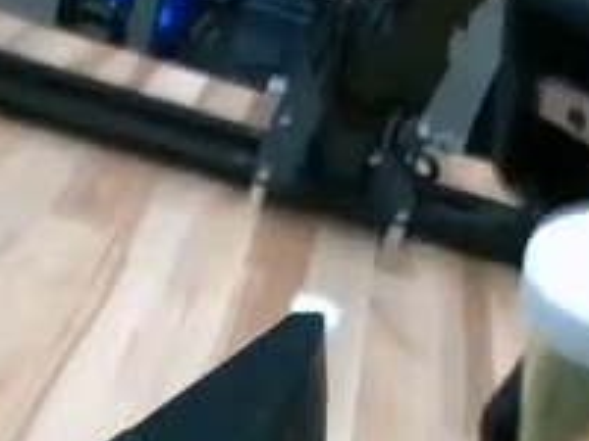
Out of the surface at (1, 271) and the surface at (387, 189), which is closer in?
the surface at (1, 271)
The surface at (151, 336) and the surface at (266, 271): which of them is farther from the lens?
the surface at (266, 271)
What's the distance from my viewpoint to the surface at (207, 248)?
about 67.1 cm
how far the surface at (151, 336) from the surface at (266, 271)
about 11.6 cm
